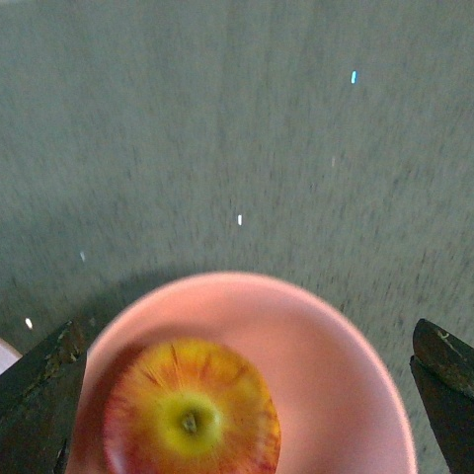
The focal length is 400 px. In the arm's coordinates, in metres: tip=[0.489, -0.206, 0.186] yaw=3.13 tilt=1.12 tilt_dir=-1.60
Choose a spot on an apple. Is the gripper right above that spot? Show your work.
Apple: pixel (192, 420)
Spot straight below the gripper: (221, 380)
Gap right in the image ≈ -0.011 m
Gap up in the image ≈ -0.013 m
Image right, in the arm's axes = (cos(yaw), sin(yaw)) = (cos(3.13), sin(3.13)) = (-1.000, 0.012)
Image up, in the arm's axes = (-sin(yaw), cos(yaw)) = (-0.012, -1.000)
Move = gap right × image right + gap up × image up = -0.011 × (-1.000, 0.012) + (-0.013) × (-0.012, -1.000) = (0.011, 0.013) m
Target = tip + move = (0.489, -0.206) + (0.011, 0.013) = (0.500, -0.193) m
Length of the move = √(0.011² + 0.013²) = 0.017 m
Lined up (within 0.02 m)? 0.017 < 0.02, so yes
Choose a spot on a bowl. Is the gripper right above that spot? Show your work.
Bowl: pixel (335, 365)
Spot straight below the gripper: (221, 380)
Gap right in the image ≈ 0.052 m
Gap up in the image ≈ 0.014 m
Image right, in the arm's axes = (cos(yaw), sin(yaw)) = (cos(3.13), sin(3.13)) = (-1.000, 0.012)
Image up, in the arm's axes = (-sin(yaw), cos(yaw)) = (-0.012, -1.000)
Move = gap right × image right + gap up × image up = 0.052 × (-1.000, 0.012) + 0.014 × (-0.012, -1.000) = (-0.052, -0.013) m
Target = tip + move = (0.489, -0.206) + (-0.052, -0.013) = (0.437, -0.219) m
Length of the move = √((-0.052)² + (-0.013)²) = 0.054 m
Lined up (within 0.02 m)? 0.054 ≥ 0.02, so no
